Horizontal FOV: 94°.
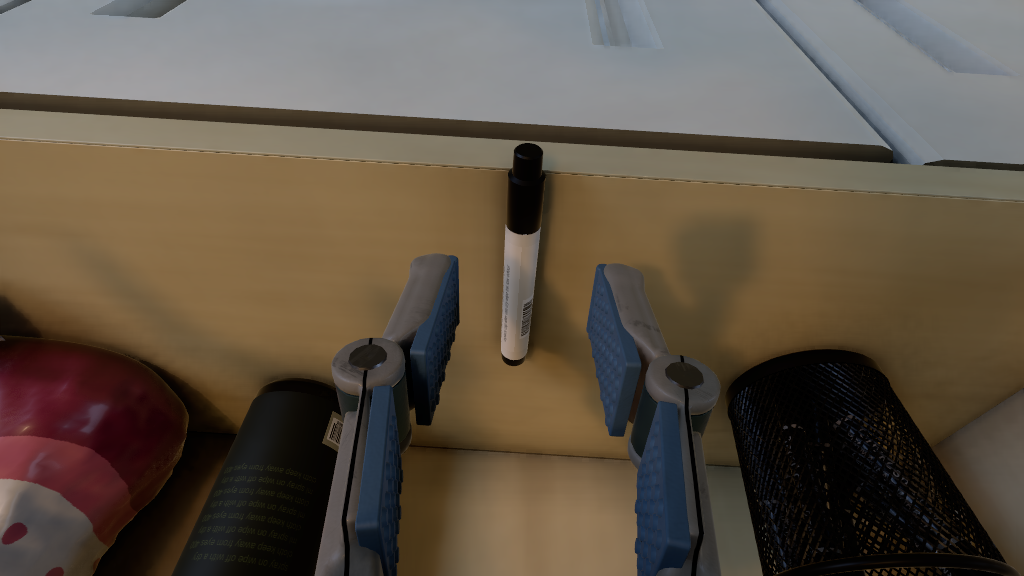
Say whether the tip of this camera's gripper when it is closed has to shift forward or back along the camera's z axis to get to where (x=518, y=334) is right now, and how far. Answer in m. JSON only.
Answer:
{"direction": "forward", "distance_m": 0.091}

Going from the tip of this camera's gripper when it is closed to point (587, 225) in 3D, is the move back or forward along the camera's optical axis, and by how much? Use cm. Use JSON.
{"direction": "forward", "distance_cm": 5.9}

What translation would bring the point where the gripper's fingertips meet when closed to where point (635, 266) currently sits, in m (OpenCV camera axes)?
(0.050, -0.019, 0.074)

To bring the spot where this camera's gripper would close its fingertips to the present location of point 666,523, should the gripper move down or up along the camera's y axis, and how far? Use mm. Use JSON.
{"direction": "down", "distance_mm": 27}

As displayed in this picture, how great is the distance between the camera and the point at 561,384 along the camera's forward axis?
282 millimetres

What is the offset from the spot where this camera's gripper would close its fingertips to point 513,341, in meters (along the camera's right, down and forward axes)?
(-0.003, 0.016, 0.096)

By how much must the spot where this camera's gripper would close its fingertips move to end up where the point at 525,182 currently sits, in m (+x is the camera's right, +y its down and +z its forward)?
(0.001, -0.046, 0.030)

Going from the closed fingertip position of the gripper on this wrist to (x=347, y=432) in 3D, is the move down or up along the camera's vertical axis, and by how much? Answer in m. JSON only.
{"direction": "down", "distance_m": 0.019}

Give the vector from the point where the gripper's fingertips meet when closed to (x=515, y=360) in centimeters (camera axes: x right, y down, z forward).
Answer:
(-0.2, 2.7, 10.8)

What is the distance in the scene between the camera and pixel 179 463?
13.28 inches

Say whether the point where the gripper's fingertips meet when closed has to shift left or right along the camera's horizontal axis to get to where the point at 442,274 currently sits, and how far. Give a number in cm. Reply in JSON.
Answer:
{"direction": "left", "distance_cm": 2.2}

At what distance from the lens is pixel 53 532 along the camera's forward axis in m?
0.242

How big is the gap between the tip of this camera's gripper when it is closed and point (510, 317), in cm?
8.3

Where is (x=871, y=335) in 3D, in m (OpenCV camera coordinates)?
(0.176, 0.023, 0.236)

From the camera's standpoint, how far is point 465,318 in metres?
0.242

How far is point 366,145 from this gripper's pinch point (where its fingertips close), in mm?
99

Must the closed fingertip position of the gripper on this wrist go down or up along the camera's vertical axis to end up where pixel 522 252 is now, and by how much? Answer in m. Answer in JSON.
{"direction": "up", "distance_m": 0.023}

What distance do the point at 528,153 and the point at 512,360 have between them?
116 mm
